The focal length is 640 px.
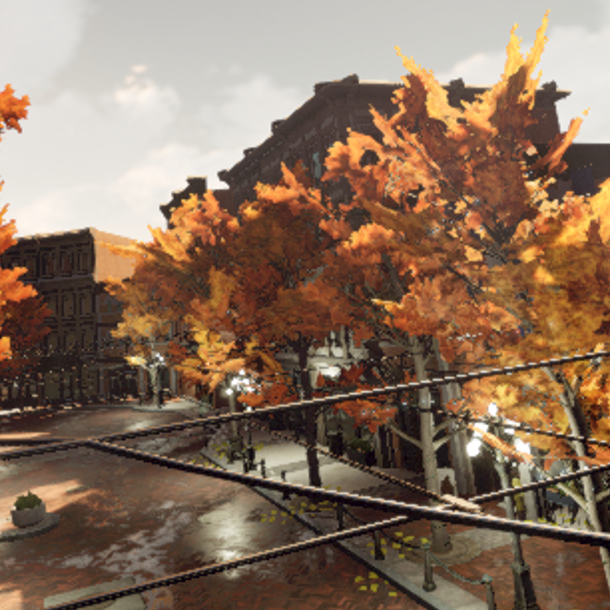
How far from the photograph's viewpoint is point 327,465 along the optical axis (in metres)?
25.6

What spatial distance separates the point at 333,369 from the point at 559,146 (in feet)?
61.3

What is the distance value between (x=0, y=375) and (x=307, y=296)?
4383 cm

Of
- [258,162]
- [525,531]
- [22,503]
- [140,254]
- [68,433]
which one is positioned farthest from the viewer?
[68,433]

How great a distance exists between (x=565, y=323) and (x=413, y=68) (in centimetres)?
469

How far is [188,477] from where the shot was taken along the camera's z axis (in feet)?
87.2

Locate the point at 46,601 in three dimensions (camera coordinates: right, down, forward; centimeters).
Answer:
(-605, 663, 1620)

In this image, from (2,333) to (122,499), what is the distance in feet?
107

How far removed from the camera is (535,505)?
17.9 m

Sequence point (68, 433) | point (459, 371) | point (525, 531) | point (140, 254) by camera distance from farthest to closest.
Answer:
point (68, 433)
point (140, 254)
point (459, 371)
point (525, 531)

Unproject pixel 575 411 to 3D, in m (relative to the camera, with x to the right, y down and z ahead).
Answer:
(4.36, 1.59, 11.18)

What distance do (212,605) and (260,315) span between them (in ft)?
25.0

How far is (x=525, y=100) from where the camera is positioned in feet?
38.5

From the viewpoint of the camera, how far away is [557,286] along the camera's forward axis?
1007 centimetres

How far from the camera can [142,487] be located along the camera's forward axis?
2576cm

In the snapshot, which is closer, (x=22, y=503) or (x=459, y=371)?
(x=459, y=371)

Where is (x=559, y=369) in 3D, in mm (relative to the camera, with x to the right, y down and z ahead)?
(3923, 884, 10546)

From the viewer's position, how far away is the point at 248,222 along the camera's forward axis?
1992 cm

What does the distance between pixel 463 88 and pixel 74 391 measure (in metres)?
43.7

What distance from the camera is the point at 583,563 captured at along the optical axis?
50.1 ft

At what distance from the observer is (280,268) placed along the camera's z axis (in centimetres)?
2110

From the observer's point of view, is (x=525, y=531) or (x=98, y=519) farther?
(x=98, y=519)

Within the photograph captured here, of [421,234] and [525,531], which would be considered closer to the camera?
[525,531]
